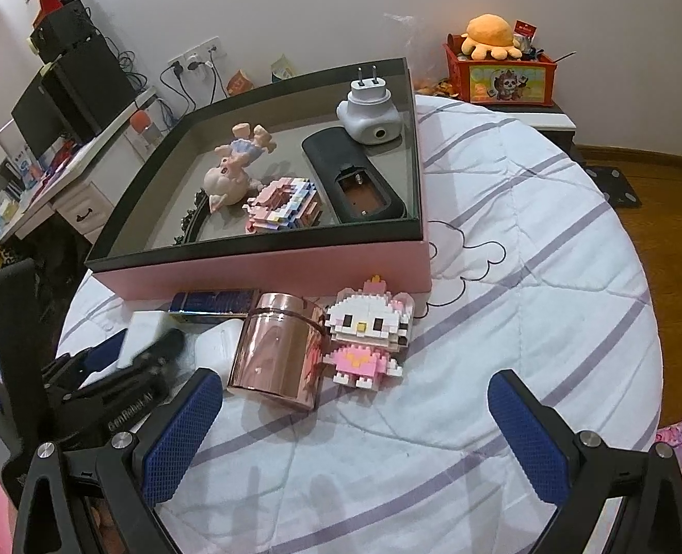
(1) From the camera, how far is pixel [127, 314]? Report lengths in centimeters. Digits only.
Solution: 24.7
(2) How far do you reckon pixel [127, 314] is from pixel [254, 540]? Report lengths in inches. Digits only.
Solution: 8.8
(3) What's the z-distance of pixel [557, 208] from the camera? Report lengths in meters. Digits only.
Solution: 0.184
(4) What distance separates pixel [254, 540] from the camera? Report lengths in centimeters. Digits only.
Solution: 12.3
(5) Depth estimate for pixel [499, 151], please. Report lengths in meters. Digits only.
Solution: 0.228
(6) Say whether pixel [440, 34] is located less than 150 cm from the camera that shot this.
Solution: Yes
